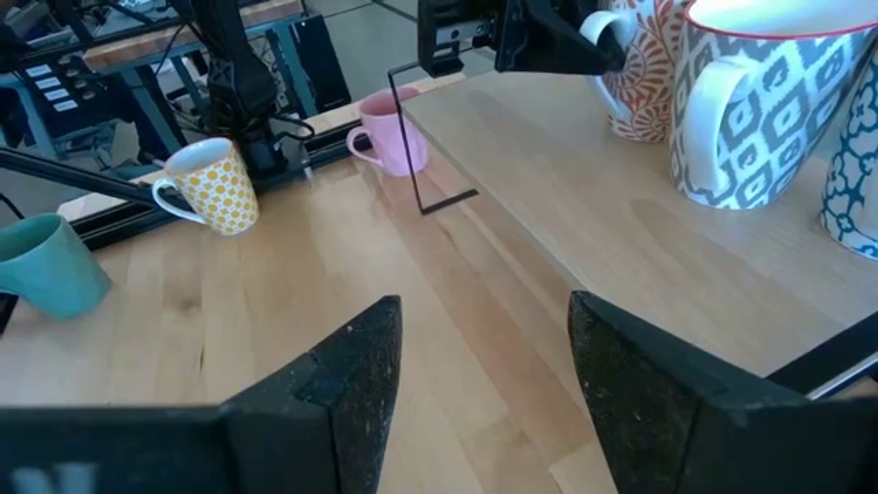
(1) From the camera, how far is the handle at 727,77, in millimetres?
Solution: The camera sees the handle at 727,77 at a depth of 221 mm.
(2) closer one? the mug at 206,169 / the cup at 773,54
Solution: Of the two, the mug at 206,169 and the cup at 773,54, the one nearest the camera is the cup.
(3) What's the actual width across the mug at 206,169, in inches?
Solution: To grasp the mug at 206,169, the gripper must open about 4.6 in.
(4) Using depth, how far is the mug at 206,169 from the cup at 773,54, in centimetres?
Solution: The estimated distance from the cup at 773,54 to the mug at 206,169 is 54.2 cm.
